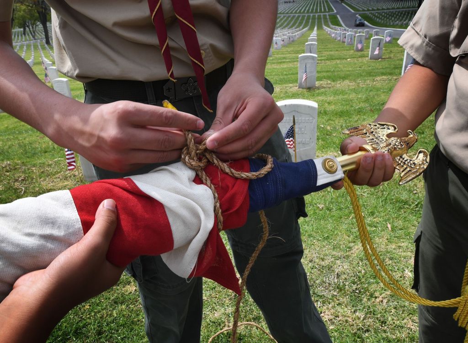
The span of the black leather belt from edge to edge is 32 mm.
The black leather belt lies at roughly 733 mm from the camera.
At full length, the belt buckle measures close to 75 mm.
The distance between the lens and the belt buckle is 744 mm.
